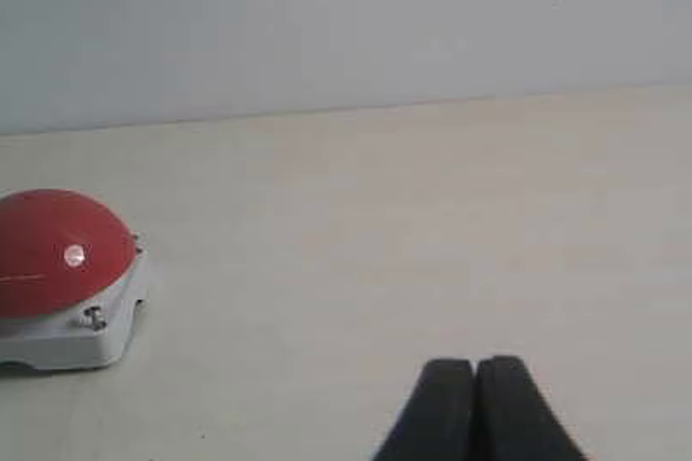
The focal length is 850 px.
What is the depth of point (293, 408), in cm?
39.9
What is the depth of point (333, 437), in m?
0.382
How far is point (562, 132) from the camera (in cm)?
63.2
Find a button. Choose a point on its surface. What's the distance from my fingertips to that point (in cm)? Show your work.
Where the fingertips would meet: at (476, 424), depth ≈ 12.0 cm
Button: at (40, 255), depth ≈ 41.8 cm
Forward = object depth - fingertip depth = 41.8 - 12.0 = 29.8 cm
Right of the fingertips ≈ -20.8 cm
Down from the fingertips ≈ 0.1 cm
Distance = √(forward² + right² + down²) = √(29.8² + (-20.8)² + 0.1²) = 36.3 cm
